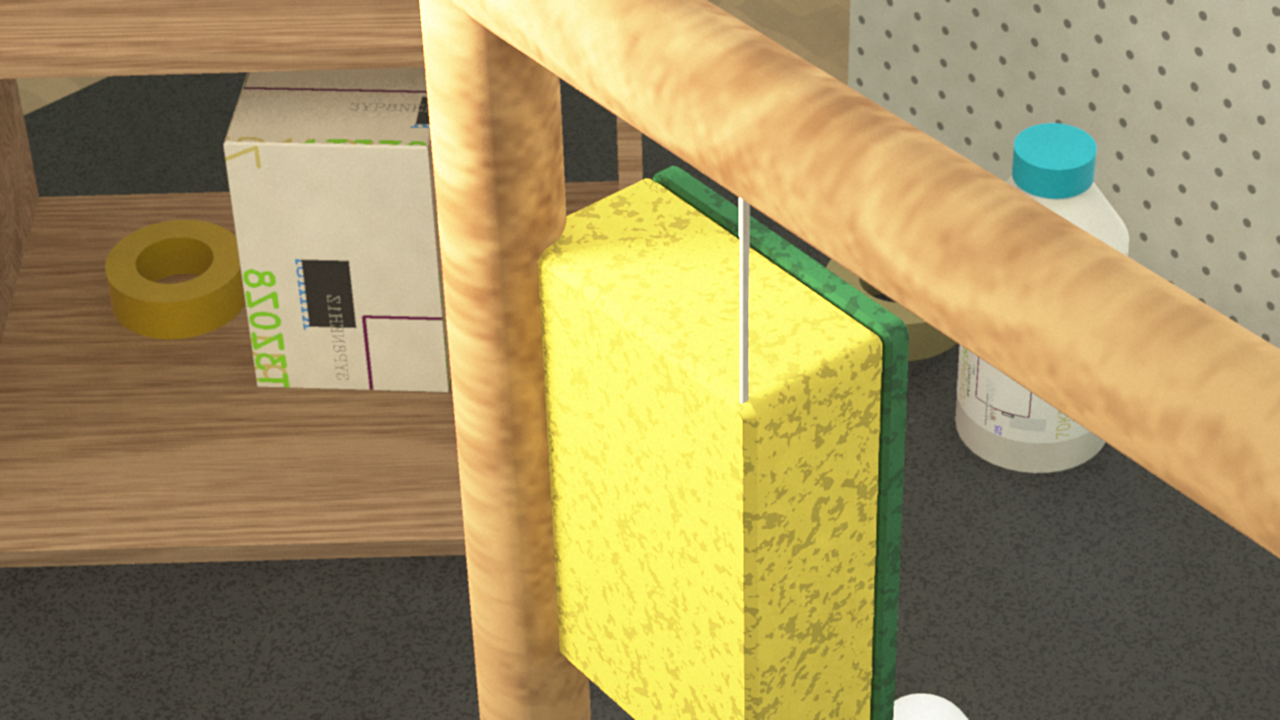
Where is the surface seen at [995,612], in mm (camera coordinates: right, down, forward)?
(129, 92, 1023)

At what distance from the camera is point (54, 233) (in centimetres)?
120.6

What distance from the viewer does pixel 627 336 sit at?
538mm

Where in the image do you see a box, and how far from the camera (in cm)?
(339,229), 106.8 cm

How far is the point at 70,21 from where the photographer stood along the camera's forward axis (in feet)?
3.052

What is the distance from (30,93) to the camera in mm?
2501

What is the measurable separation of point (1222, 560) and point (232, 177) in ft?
1.298

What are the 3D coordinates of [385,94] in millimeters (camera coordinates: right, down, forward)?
(-97, -101, 1070)

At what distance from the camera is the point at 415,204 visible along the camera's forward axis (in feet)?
3.472

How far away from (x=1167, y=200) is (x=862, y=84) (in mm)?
238

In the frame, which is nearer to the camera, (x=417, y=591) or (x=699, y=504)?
(x=699, y=504)

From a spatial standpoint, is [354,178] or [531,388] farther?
[354,178]

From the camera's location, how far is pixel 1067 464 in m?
1.082

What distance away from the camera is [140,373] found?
1130mm

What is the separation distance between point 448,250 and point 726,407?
0.238 ft

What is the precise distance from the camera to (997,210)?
431 mm

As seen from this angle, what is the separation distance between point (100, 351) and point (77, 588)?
13.2 centimetres

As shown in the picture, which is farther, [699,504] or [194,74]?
[194,74]
